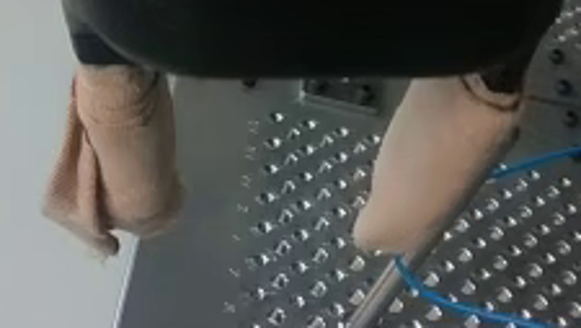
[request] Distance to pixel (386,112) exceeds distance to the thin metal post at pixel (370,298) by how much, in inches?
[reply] 5.2 inches
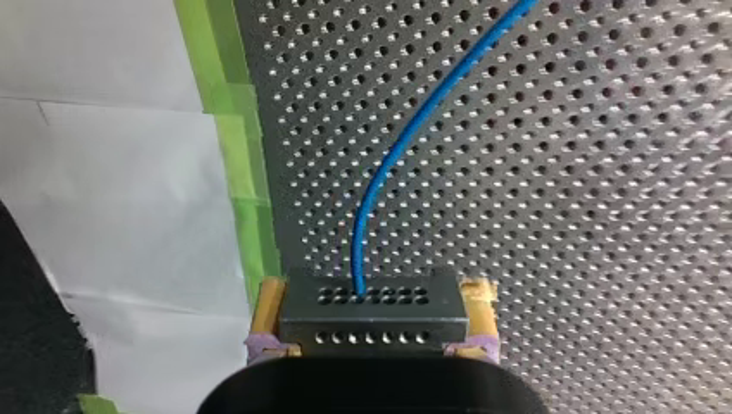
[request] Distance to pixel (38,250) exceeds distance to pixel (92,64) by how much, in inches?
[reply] 6.4 inches
